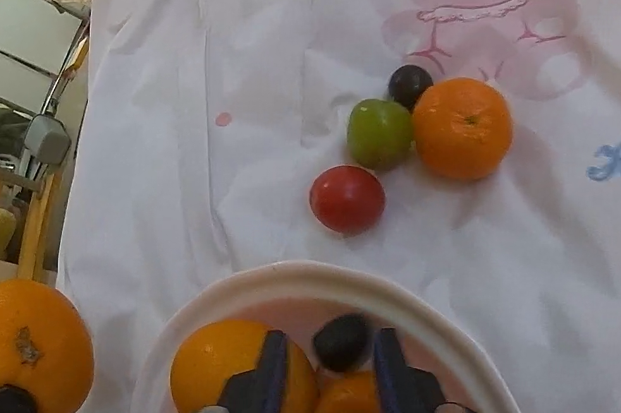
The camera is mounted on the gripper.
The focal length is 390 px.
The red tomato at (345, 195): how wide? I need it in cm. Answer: around 3.2 centimetres
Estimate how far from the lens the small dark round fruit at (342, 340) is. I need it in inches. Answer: around 5.9 inches
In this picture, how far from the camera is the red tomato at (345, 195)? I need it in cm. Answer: around 16.2 centimetres
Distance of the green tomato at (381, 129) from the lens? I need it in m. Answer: around 0.158 metres
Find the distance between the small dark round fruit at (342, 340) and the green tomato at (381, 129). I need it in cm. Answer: around 8.8 centimetres
